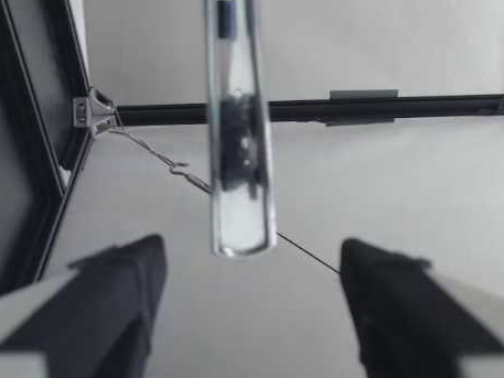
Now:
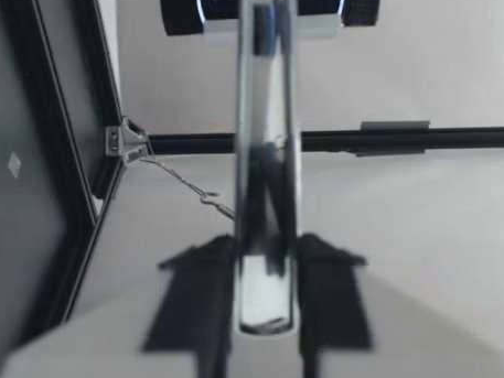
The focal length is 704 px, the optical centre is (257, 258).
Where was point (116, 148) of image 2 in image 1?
[84, 119]
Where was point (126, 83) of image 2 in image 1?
[93, 53]
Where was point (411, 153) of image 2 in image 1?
[381, 122]
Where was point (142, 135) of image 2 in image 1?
[110, 105]
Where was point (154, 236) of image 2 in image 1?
[124, 207]
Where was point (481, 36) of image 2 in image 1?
[448, 4]
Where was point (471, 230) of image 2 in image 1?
[438, 198]
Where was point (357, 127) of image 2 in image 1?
[326, 96]
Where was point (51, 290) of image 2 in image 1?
[19, 262]
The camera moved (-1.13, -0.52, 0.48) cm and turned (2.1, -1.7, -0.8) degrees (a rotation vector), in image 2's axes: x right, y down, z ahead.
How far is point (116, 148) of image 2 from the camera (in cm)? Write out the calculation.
Match in image 1: (84, 119)
Lens distortion: small
Corrected for the turn = (84, 119) rotated by (-2.1, 1.7, 0.8) degrees = (109, 144)
Shift in x = 109 - 116 = -7 px, too small to triangulate
Estimated depth ~ 93.4 cm
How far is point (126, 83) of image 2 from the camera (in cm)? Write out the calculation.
Match in image 1: (93, 53)
Lens distortion: small
Corrected for the turn = (93, 53) rotated by (-2.1, 1.7, 0.8) degrees = (119, 80)
Shift in x = 119 - 126 = -7 px, too small to triangulate
Estimated depth ~ 99.3 cm
